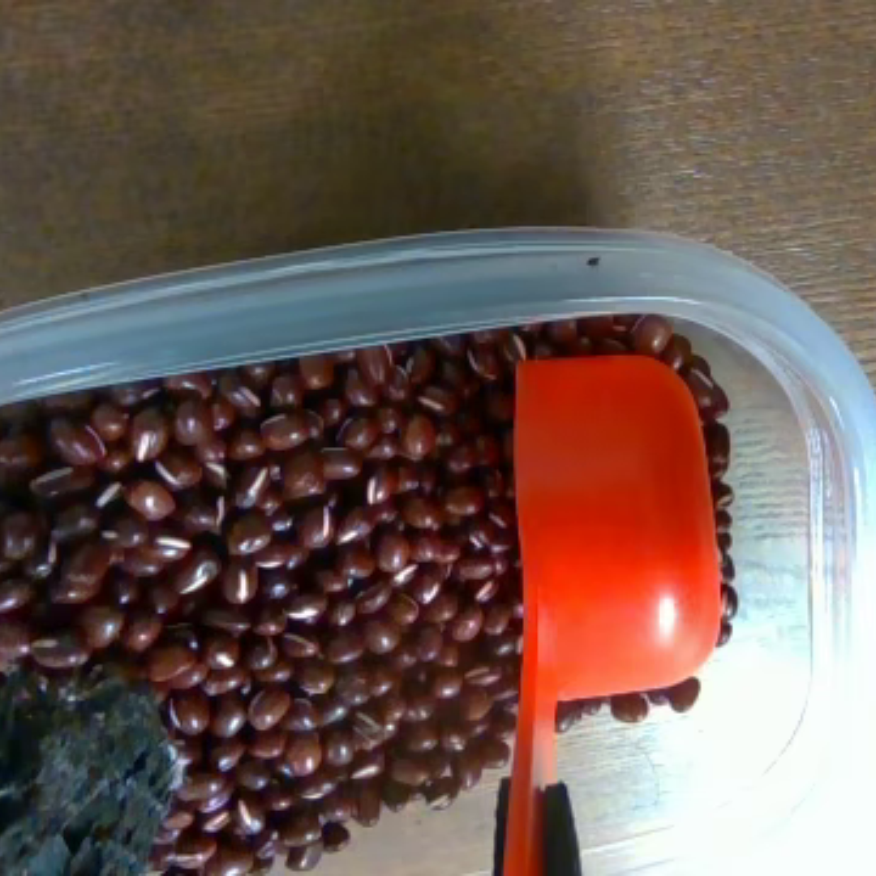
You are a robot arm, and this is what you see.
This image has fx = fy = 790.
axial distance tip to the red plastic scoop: 1.4 inches
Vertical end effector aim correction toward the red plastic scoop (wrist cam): up
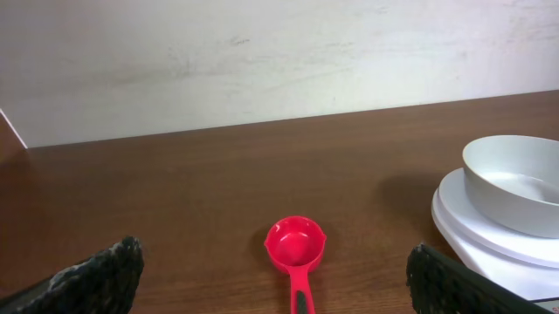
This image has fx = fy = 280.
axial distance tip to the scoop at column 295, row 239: 6.5 inches
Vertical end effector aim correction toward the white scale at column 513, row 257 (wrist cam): down
